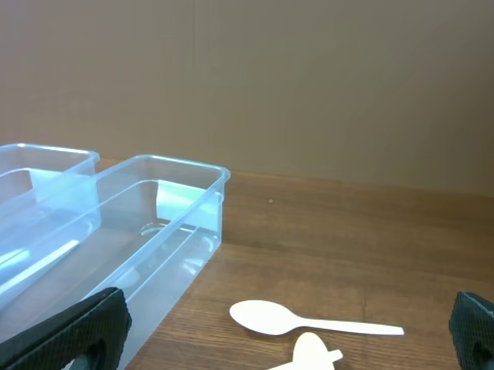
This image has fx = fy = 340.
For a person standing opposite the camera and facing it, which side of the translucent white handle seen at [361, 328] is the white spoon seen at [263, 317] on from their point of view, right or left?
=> right
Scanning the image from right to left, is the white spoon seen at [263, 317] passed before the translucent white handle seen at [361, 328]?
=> no
